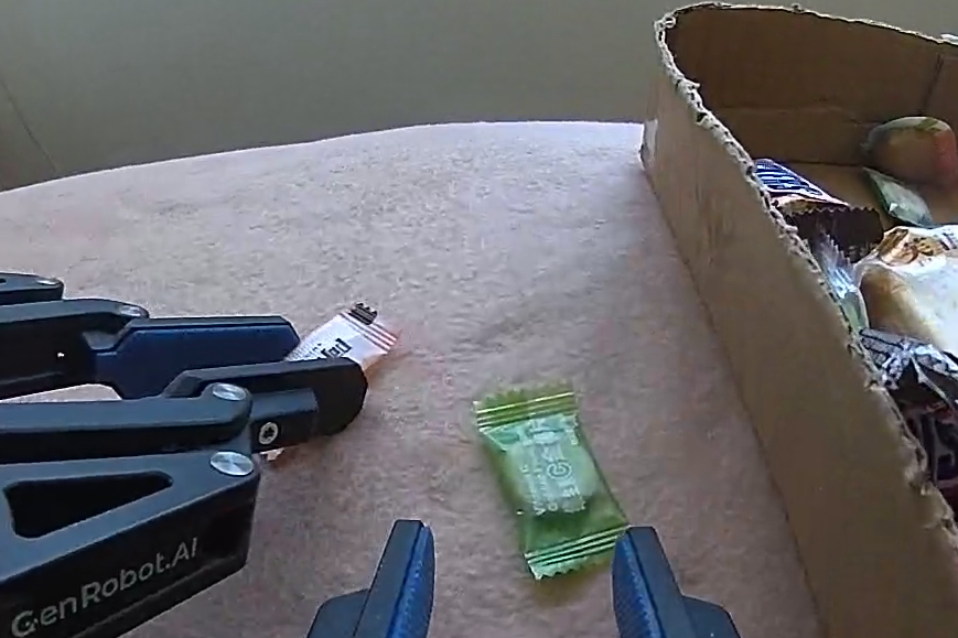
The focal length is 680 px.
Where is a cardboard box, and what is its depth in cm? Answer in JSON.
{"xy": [787, 86], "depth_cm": 20.9}
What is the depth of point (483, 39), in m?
0.593
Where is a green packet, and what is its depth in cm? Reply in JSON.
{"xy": [567, 514], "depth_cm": 14.7}
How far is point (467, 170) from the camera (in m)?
0.234
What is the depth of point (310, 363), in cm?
15.2
